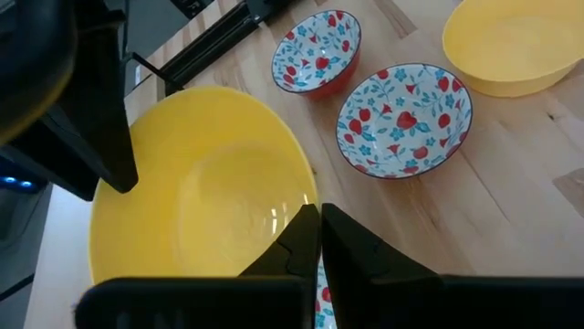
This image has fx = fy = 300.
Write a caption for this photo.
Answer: A robot gripper works among several bowls on a wooden table.
From point (215, 256), how far is the raised bowl at (197, 186) (millimetres)? Answer in JSON.
Answer: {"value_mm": 39}
Answer this for the image: the raised bowl at (197, 186) closer to the camera than point (297, 121)? Answer in JSON.
Answer: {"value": true}
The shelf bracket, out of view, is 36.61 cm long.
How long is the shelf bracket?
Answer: 36.61 cm
So how far away from us is point (57, 214) in this picture (millimetres)? Answer in JSON.
Answer: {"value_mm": 342}
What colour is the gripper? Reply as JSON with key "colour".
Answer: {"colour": "black"}
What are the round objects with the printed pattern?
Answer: They are bowls.
At what distance from the camera does point (552, 226) appear (millimetres)? Answer in JSON.
Answer: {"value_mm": 232}
